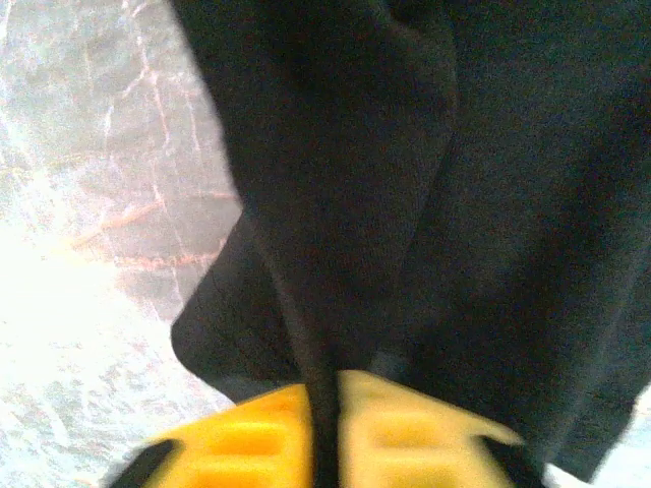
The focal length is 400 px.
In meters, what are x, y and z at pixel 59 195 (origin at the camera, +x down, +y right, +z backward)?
(-0.013, -0.070, -0.107)

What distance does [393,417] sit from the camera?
7.0 cm

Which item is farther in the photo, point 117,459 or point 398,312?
point 117,459

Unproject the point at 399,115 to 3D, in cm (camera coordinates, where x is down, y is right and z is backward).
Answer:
(-3.1, 1.9, -9.5)

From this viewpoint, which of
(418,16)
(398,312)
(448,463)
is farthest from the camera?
(398,312)

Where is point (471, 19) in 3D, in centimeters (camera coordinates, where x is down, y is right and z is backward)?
(-4.9, 3.3, -8.7)

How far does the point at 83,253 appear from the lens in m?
0.111

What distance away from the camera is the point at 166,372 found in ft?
0.399

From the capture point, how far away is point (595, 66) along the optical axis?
0.088 m

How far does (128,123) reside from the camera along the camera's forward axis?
10.0cm

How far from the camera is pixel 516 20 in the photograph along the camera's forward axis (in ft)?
0.283

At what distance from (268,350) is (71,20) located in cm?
9.5

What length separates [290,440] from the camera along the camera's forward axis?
0.066m

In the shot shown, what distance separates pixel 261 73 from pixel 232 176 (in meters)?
0.026

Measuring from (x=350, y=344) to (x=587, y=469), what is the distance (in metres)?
0.077

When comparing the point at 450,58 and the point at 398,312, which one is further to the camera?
the point at 398,312

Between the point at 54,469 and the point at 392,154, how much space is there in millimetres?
154

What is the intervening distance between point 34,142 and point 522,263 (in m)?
0.131

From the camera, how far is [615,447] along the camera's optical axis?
11.5 centimetres

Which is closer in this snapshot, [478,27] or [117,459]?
[478,27]

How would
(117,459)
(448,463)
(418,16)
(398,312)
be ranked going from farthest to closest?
(117,459) > (398,312) > (418,16) > (448,463)

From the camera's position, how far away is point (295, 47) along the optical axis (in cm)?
9.2

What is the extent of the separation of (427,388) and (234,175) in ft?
0.259
